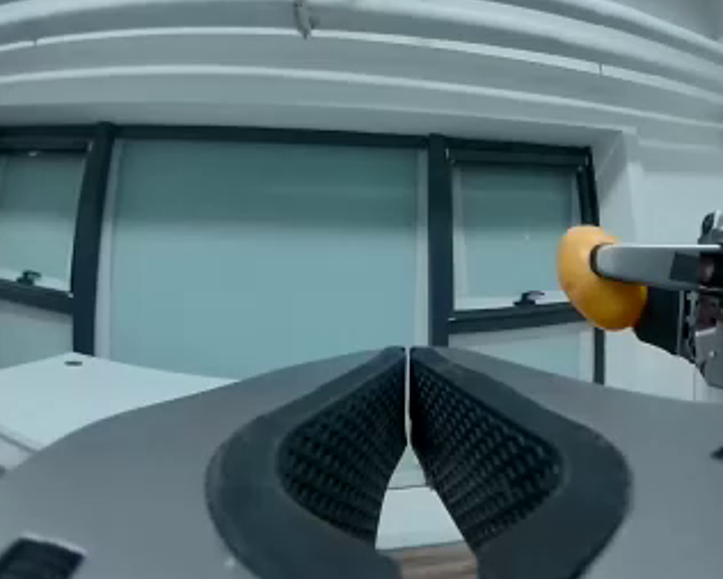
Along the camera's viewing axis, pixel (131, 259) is 1617 mm out.
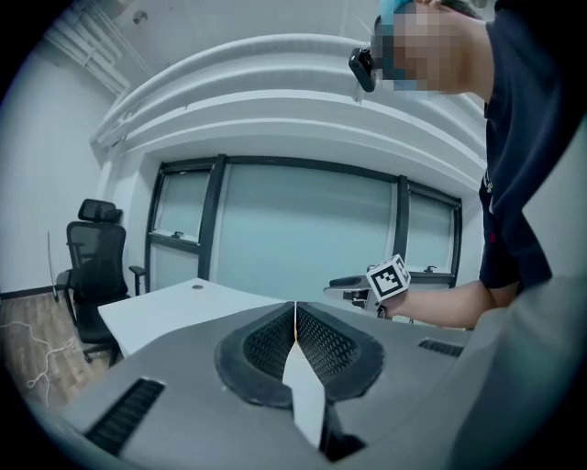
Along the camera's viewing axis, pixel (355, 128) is 833 mm out.
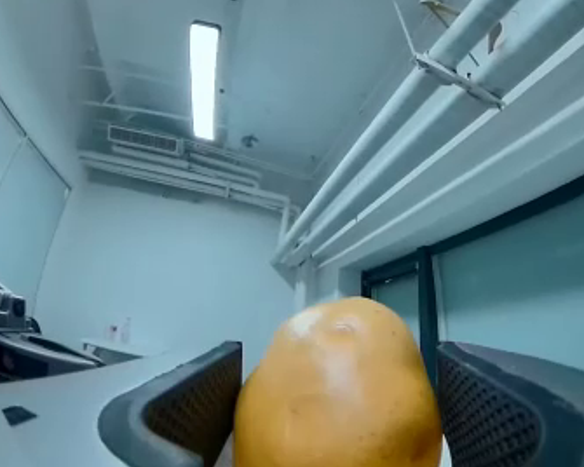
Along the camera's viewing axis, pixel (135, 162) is 3015 mm out.
